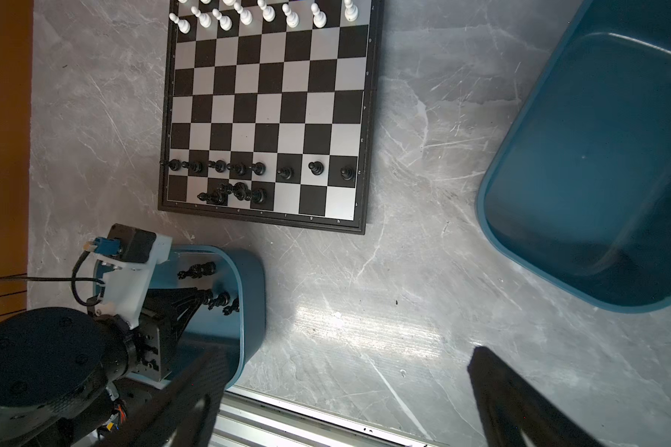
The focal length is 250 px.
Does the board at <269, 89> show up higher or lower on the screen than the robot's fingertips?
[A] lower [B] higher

[B] higher

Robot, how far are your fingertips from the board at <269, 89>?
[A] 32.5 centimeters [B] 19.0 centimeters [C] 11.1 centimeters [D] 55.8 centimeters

[A] 32.5 centimeters

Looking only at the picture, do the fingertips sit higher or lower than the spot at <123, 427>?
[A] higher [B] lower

[A] higher

